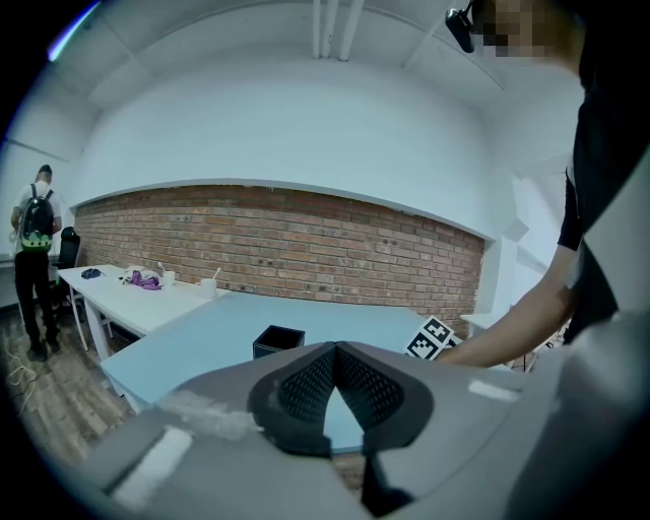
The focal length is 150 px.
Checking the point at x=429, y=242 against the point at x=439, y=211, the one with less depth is the point at x=439, y=211.
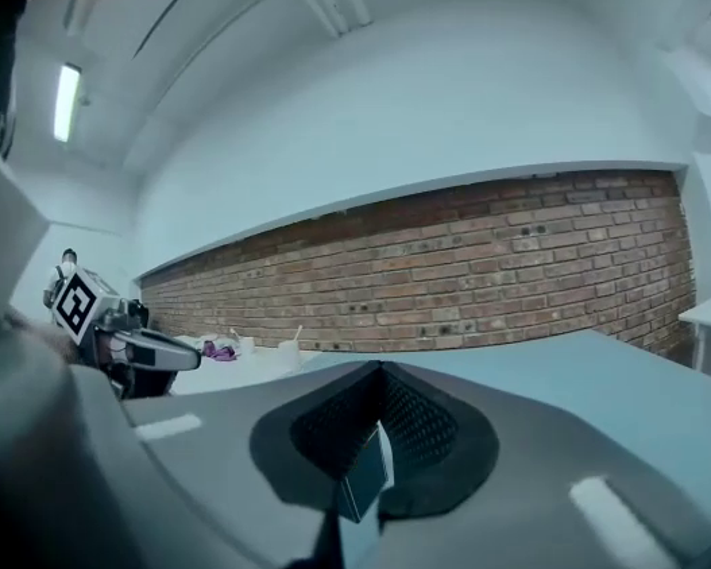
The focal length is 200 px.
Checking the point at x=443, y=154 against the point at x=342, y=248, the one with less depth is the point at x=443, y=154.
